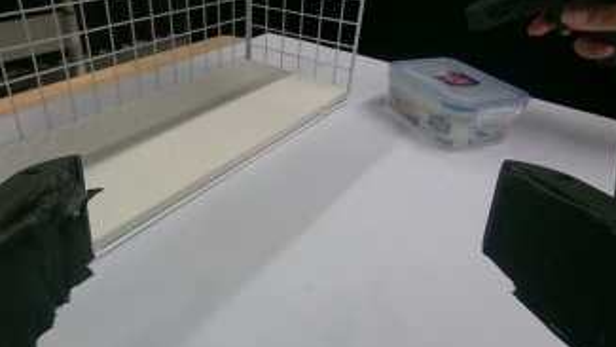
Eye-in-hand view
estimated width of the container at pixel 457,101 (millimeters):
129
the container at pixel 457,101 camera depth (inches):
15
